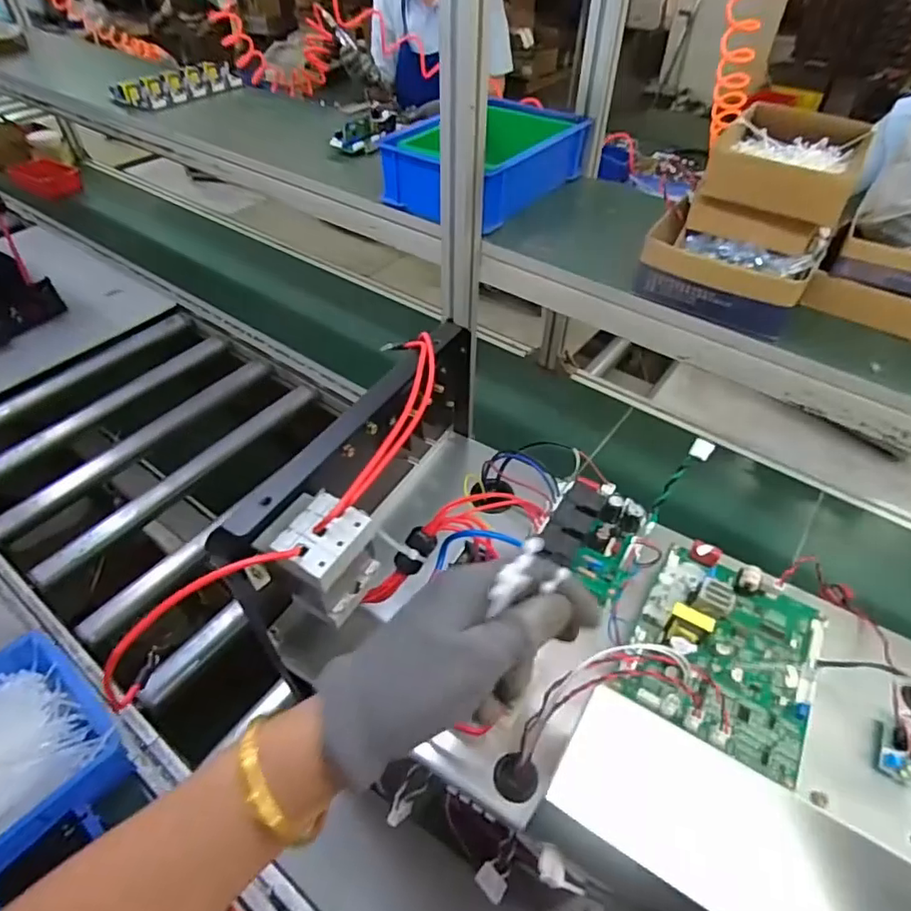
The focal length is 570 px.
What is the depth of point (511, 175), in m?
0.805
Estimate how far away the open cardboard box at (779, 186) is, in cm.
64.9
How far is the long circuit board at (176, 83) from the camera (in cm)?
121.4
